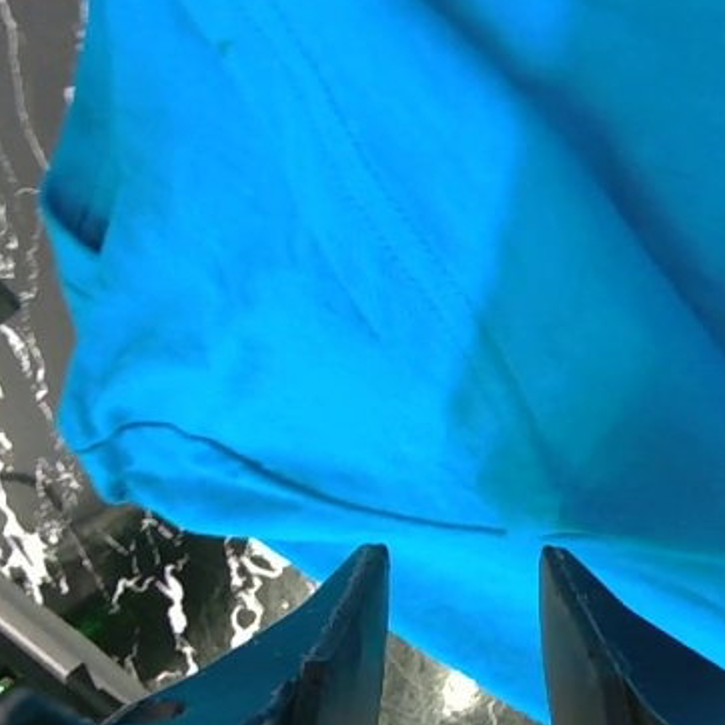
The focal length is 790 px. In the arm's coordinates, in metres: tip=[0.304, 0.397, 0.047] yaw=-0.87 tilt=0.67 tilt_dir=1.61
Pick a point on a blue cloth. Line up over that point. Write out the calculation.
Blue cloth: at (691, 279)
Where the gripper would land: (506, 523)
Error right in the picture ≈ 0.031 m
Error up in the picture ≈ 0.054 m
Picture right, in the arm's axes = (cos(yaw), sin(yaw)) = (cos(-0.87), sin(-0.87)) = (0.645, -0.764)
Picture up, in the arm's axes = (-sin(yaw), cos(yaw)) = (0.764, 0.645)
Move = error right * picture right + error up * picture up = 0.031 * (0.645, -0.764) + 0.054 * (0.764, 0.645) = (0.061, 0.011) m
Goal = tip + move = (0.304, 0.397) + (0.061, 0.011) = (0.365, 0.408) m
Length of the move = sqrt(0.061^2 + 0.011^2) = 0.062 m
Already lined up (within 0.02 m)? 0.062 >= 0.02, so no
